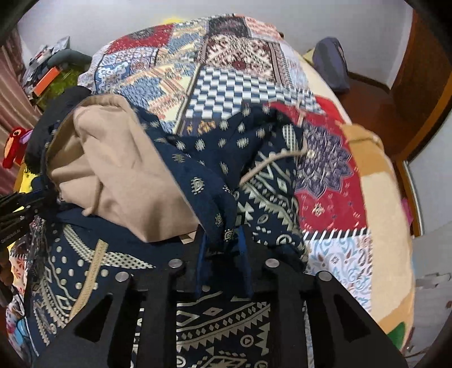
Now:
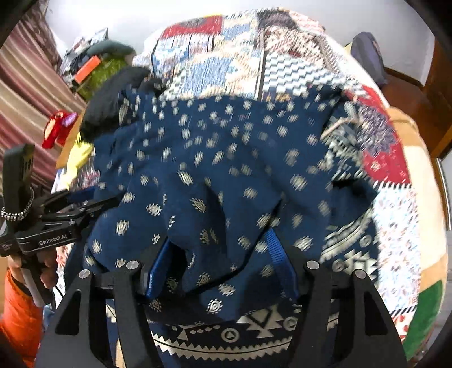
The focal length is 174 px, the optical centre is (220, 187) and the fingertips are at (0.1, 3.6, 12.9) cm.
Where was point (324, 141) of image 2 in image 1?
[244, 188]
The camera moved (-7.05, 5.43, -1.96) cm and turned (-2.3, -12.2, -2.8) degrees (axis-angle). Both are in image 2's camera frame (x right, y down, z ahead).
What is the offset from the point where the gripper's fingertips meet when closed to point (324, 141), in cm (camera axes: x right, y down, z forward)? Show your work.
In image 1: (244, 188)
Lens distortion: too large to triangulate
Estimated depth ≈ 18.5 cm
Right of the camera ≈ 13.1 cm
Down from the camera ≈ -5.8 cm
From the fingertips = (right, down, depth) - fingertips = (13.1, -5.8, 18.5) - (0.1, 3.6, 12.9) = (13.0, -9.4, 5.6) cm
Between the fingers? no
